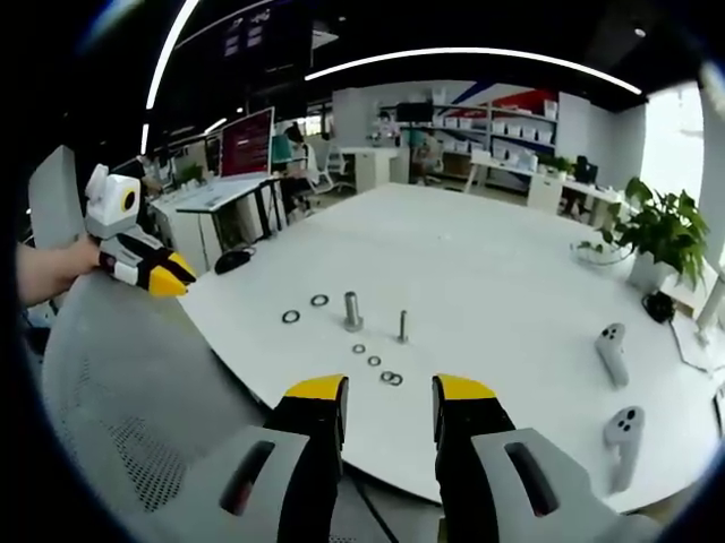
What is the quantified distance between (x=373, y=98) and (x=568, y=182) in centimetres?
519.0

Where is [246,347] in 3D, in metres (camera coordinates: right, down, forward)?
(-0.224, 0.126, 0.343)

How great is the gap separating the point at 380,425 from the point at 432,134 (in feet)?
20.850

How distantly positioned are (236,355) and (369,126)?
6.537 m

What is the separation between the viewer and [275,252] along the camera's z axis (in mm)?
630

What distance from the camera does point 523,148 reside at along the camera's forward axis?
4321 millimetres

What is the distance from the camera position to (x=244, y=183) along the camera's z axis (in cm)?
69.8

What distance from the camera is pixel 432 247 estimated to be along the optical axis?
62.8cm

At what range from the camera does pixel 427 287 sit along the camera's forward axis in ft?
1.568

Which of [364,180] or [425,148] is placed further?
[425,148]

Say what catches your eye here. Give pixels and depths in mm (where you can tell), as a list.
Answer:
- grey mesh chair (124, 396)
- studs (351, 312): 370 mm

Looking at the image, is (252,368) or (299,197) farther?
(299,197)

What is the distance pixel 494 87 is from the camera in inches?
155.57

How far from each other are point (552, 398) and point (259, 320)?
50.0 centimetres

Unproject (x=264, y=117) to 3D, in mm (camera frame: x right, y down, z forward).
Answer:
(-396, -534, 623)

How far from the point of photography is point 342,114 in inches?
213.98

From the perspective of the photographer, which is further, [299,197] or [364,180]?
[364,180]

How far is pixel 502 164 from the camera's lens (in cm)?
273.4
